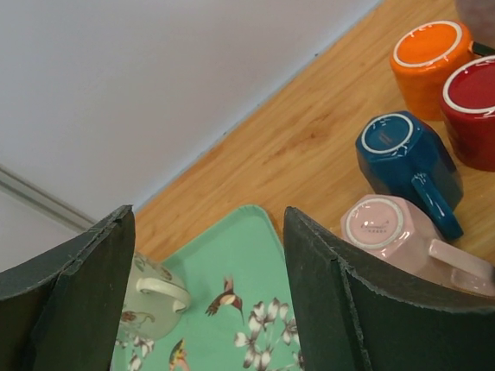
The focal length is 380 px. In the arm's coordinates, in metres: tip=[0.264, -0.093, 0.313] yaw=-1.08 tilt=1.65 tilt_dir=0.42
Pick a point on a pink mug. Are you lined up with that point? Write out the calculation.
Pink mug: at (389, 228)
Going straight down, the gripper lands: below the picture
Gap right in the picture ≈ 0.034 m
Gap up in the picture ≈ 0.087 m
Picture right, in the arm's axes = (cos(yaw), sin(yaw)) = (cos(-1.08), sin(-1.08)) = (0.471, -0.882)
Picture up, in the arm's axes = (-sin(yaw), cos(yaw)) = (0.882, 0.471)
Move = gap right · picture right + gap up · picture up = 0.034 · (0.471, -0.882) + 0.087 · (0.882, 0.471) = (0.093, 0.011) m
Goal = tip + move = (0.264, -0.093) + (0.093, 0.011) = (0.357, -0.082) m
Distance to move = √(0.093² + 0.011²) = 0.094 m
Lined up (within 0.02 m)? 0.094 ≥ 0.02, so no
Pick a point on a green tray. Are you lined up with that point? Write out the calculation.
Green tray: at (216, 342)
Going straight down, the gripper lands: below the picture
Gap right in the picture ≈ -0.224 m
Gap up in the picture ≈ 0.087 m
Picture right, in the arm's axes = (cos(yaw), sin(yaw)) = (cos(-1.08), sin(-1.08)) = (0.471, -0.882)
Picture up, in the arm's axes = (-sin(yaw), cos(yaw)) = (0.882, 0.471)
Move = gap right · picture right + gap up · picture up = -0.224 · (0.471, -0.882) + 0.087 · (0.882, 0.471) = (-0.029, 0.239) m
Goal = tip + move = (0.264, -0.093) + (-0.029, 0.239) = (0.235, 0.146) m
Distance to move = √((-0.029)² + 0.239²) = 0.241 m
Lined up (within 0.02 m)? 0.241 ≥ 0.02, so no
